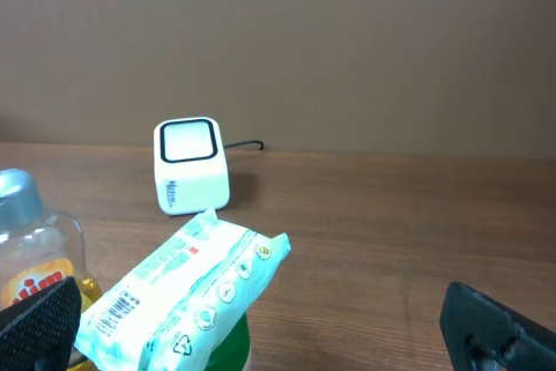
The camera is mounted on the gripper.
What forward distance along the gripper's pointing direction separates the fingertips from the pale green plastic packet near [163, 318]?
6.4cm
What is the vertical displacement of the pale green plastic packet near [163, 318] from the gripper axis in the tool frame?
7.6cm down
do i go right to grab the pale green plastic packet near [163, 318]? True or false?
false
